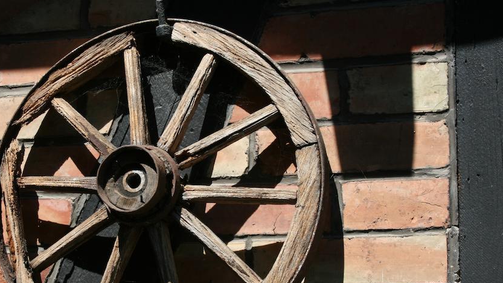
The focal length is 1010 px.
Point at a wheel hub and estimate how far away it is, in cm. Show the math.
Location: (138, 183)
Edge pixels: (97, 181), (177, 183)
Span in the image = √((177 - 97)² + (183 - 181)²) = 80 px
Real span ≈ 10.0 cm
Depth = focal length · real span / span in the image = 1010 · 10.0 / 80 = 126.2 cm
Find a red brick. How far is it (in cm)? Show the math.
Location: (355, 33)
Edge pixels: (261, 40), (444, 26)
Span in the image = √((444 - 261)² + (40 - 26)²) = 184 px
Real span ≈ 24.5 cm
Depth = focal length · real span / span in the image = 1010 · 24.5 / 184 = 134.5 cm
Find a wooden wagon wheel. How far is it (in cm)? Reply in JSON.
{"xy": [157, 192], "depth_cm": 122.8}
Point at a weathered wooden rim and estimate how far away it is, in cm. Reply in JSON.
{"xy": [12, 134], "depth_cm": 134.8}
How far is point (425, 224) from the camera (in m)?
1.286
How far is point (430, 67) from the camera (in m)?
1.322
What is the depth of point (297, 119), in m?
1.236
